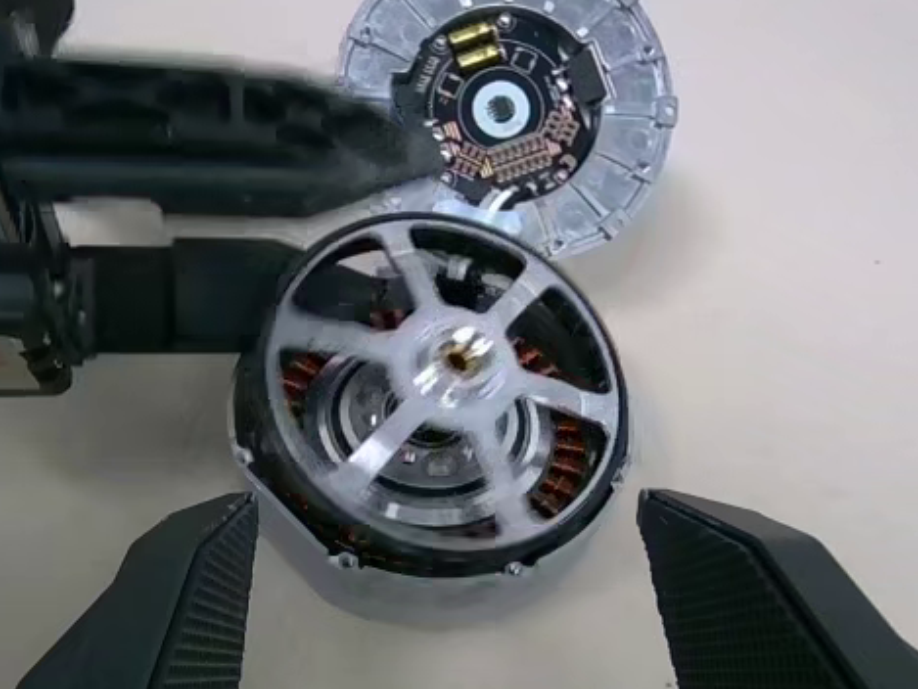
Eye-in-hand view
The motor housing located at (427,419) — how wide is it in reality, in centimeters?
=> 8.0 cm
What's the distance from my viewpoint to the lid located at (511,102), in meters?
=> 0.204 m
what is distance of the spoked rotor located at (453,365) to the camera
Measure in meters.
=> 0.149 m
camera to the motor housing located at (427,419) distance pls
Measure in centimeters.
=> 14.8 cm
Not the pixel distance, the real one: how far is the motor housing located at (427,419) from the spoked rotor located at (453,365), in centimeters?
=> 1.2 cm
